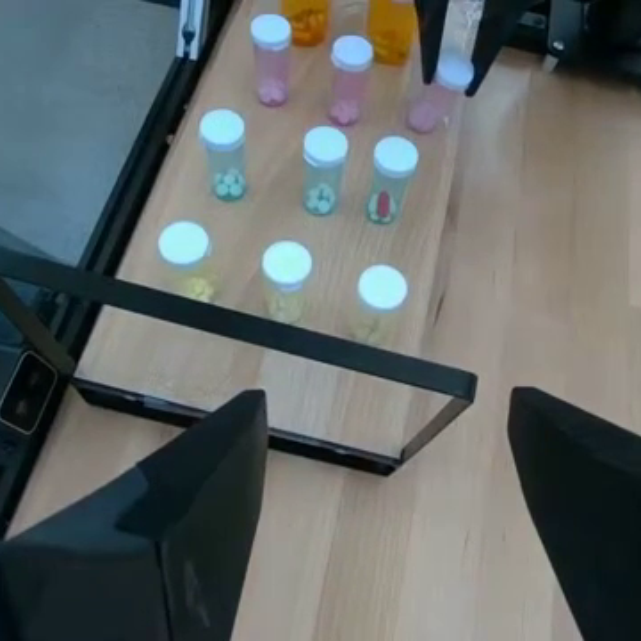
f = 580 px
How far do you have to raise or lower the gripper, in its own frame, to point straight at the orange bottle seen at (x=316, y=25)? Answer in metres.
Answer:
Up: 0.112 m.
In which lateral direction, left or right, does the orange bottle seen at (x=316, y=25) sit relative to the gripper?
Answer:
Left.
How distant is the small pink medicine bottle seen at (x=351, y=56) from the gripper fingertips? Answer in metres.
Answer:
0.329 m.
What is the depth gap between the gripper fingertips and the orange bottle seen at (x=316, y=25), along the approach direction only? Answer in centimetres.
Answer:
41.0 cm.
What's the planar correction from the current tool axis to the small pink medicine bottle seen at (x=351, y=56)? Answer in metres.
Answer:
Left: 0.007 m and up: 0.084 m.
